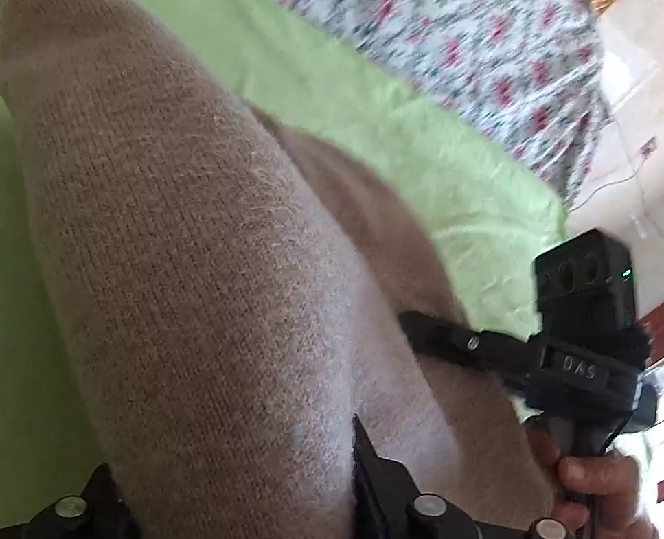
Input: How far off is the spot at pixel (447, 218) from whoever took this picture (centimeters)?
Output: about 47.8 centimeters
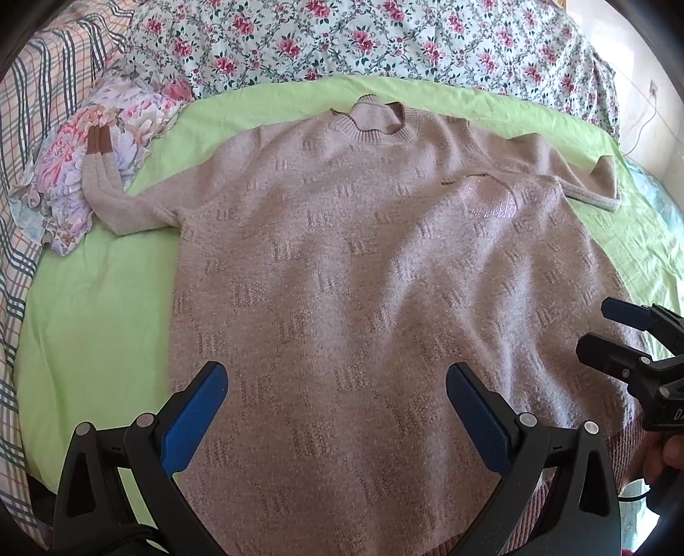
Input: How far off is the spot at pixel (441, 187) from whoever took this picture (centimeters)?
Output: about 27.7 centimeters
